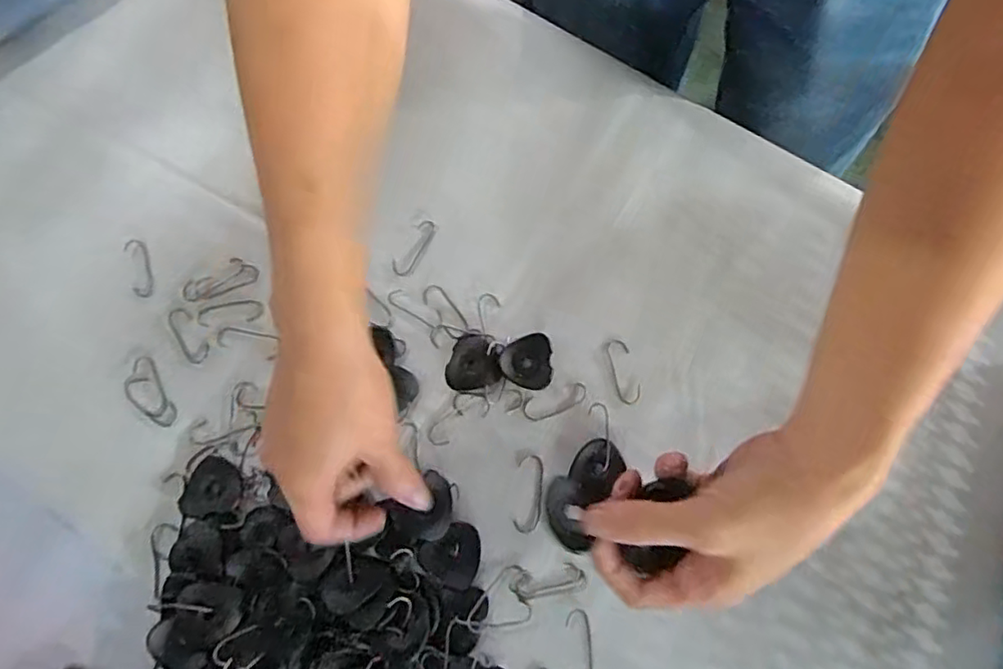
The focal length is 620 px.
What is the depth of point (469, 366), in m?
0.40
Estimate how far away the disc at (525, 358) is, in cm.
40.2
